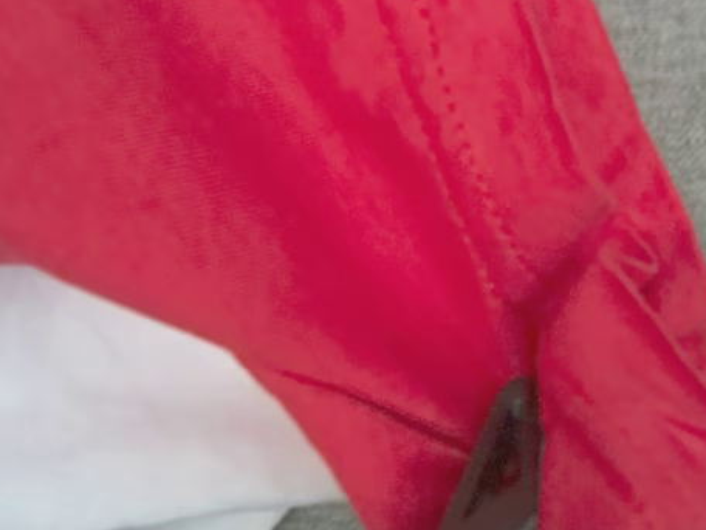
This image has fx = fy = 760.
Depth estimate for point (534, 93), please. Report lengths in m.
0.099 meters

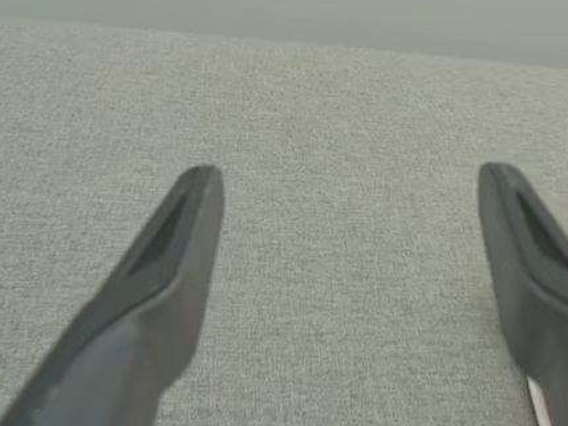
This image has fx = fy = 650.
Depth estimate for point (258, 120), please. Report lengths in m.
0.359 meters

